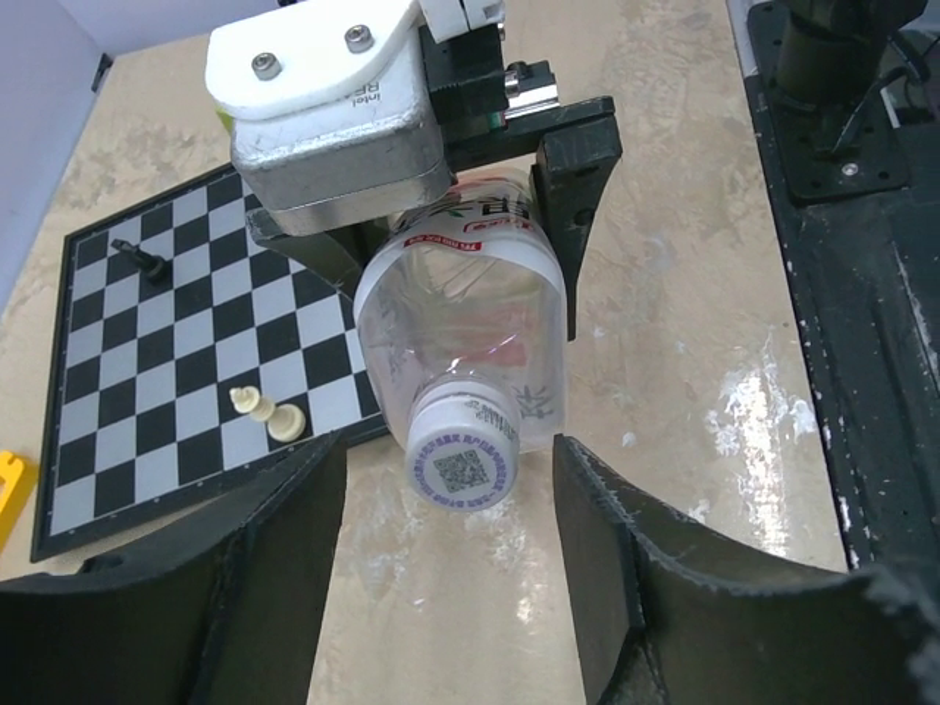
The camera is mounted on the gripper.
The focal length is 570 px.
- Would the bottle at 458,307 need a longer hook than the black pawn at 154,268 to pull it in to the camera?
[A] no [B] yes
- [A] no
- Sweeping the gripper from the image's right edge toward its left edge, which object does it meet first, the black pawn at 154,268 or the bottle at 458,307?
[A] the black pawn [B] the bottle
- [B] the bottle
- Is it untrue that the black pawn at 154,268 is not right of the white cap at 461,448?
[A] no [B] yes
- [A] no
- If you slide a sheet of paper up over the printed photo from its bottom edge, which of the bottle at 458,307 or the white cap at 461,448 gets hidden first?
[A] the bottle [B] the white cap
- [B] the white cap
